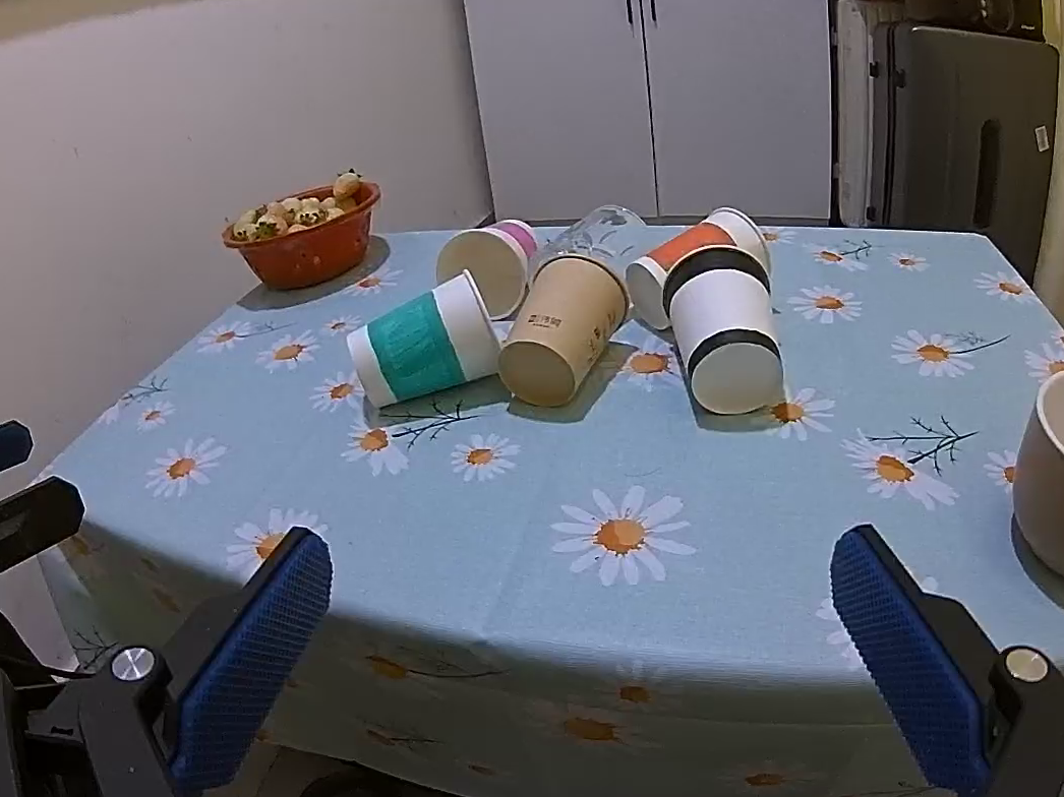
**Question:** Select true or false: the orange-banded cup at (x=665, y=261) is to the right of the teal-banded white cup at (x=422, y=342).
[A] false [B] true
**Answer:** B

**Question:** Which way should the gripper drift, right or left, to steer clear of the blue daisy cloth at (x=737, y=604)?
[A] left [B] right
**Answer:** A

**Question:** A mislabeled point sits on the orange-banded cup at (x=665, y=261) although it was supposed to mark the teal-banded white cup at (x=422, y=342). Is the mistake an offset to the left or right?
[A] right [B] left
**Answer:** A

